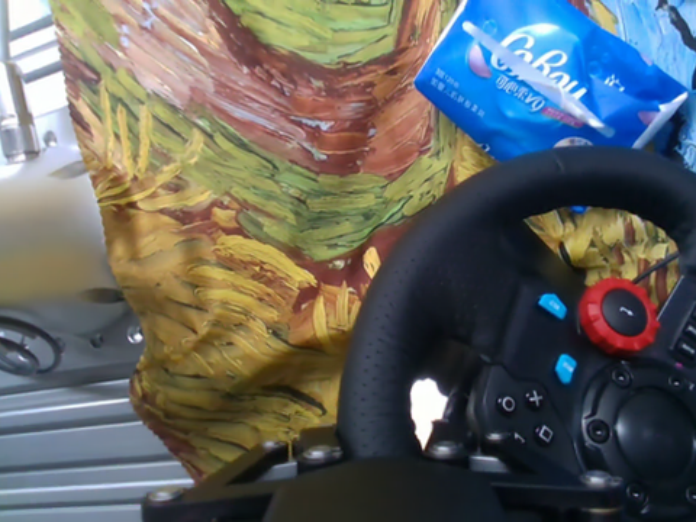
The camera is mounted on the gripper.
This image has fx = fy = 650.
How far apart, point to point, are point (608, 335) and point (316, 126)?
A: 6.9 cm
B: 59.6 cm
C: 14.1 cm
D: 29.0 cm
D
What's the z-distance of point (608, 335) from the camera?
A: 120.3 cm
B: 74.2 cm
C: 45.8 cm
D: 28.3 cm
D
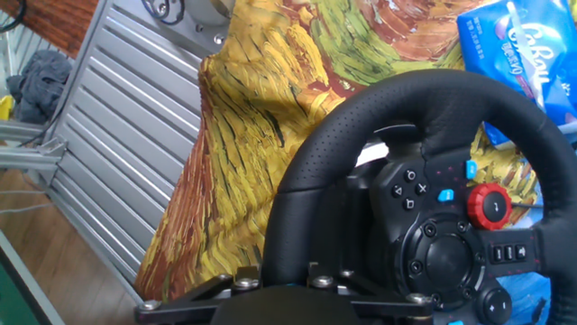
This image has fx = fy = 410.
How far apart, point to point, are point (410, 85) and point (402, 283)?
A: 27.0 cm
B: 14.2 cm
B
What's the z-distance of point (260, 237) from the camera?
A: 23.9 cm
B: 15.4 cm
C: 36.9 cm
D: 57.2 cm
D
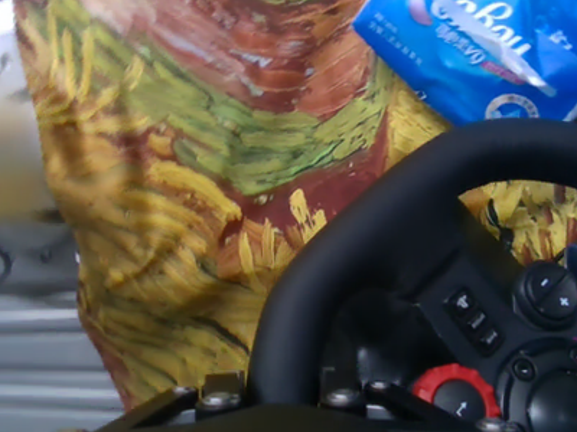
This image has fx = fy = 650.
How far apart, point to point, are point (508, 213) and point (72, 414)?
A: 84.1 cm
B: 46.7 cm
B
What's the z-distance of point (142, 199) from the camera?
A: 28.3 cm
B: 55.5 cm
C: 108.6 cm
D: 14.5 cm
B
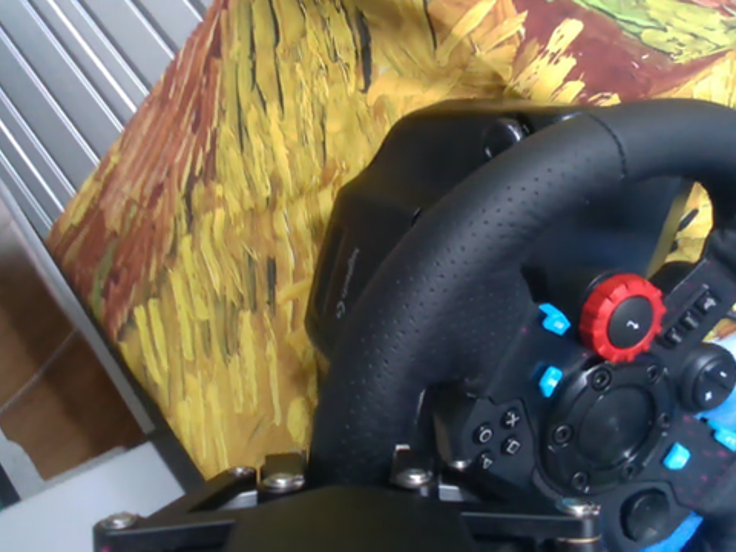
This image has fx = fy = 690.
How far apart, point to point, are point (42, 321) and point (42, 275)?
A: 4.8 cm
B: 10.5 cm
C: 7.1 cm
B
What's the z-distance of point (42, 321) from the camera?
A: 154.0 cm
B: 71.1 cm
A
